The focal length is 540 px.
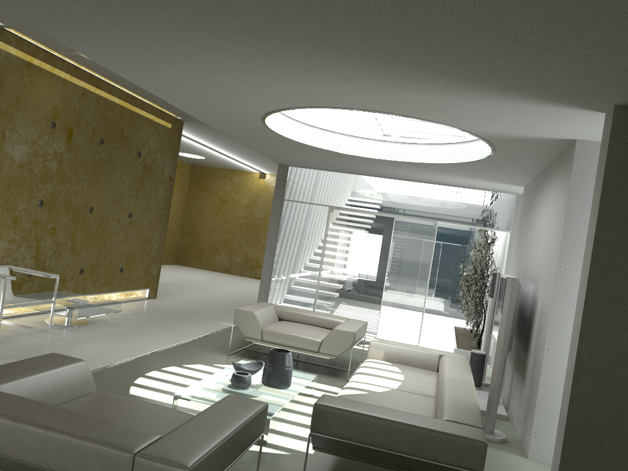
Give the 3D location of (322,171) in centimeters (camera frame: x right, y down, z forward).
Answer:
(15, -108, 915)

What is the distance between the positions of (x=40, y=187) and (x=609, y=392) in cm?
650

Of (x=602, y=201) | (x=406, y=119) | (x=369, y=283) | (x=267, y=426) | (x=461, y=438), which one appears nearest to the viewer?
(x=461, y=438)

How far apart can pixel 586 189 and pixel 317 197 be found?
5.15 meters

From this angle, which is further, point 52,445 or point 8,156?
point 8,156

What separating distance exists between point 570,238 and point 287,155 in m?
4.55

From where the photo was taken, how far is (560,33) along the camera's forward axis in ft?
8.55

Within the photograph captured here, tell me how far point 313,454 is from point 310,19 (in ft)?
9.59

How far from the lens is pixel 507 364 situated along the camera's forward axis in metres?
6.55

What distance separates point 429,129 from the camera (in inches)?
244

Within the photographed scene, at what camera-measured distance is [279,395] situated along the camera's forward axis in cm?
454

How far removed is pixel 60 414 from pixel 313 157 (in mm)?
5921

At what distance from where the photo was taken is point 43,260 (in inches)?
279

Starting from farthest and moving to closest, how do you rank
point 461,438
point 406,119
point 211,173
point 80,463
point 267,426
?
point 211,173 → point 406,119 → point 267,426 → point 461,438 → point 80,463

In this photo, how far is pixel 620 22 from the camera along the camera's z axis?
241 centimetres

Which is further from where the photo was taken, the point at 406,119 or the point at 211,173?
the point at 211,173

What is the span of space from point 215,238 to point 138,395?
12.8 meters

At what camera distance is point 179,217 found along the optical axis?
17347mm

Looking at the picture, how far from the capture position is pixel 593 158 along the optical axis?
14.8 ft

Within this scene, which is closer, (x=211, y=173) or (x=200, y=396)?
(x=200, y=396)

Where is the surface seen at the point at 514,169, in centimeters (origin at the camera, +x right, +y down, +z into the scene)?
(235, -77, 639)

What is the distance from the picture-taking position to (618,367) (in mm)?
3468

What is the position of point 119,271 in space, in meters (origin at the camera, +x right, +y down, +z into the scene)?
(-3.16, 0.58, 8.85)
